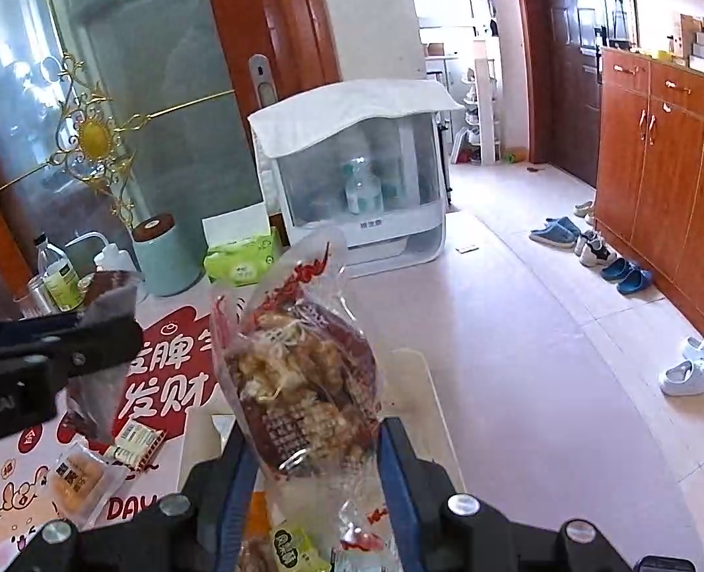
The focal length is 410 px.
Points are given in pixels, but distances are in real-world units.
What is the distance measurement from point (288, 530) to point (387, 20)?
0.759 m

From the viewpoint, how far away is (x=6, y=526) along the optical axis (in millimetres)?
320

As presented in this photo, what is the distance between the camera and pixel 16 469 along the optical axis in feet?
1.317

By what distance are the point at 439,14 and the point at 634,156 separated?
189.3 cm

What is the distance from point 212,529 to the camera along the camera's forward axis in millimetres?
68

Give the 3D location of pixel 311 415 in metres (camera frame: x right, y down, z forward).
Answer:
(-0.010, 0.034, 0.102)

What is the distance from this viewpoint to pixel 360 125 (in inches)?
21.62

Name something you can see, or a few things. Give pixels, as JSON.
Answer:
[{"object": "tray", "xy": [422, 390]}]

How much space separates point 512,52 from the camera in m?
2.588

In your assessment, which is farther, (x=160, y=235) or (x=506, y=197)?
(x=506, y=197)

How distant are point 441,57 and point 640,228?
1976 millimetres

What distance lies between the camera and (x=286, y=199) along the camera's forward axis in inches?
22.60

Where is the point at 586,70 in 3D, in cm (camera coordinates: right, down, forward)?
(164.2, -151.9, 216.3)

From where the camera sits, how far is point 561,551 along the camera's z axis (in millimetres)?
62

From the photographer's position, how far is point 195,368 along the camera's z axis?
0.547 metres

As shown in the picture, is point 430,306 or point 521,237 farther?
point 521,237

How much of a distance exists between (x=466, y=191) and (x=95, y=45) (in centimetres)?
242.6

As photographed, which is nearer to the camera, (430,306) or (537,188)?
(430,306)
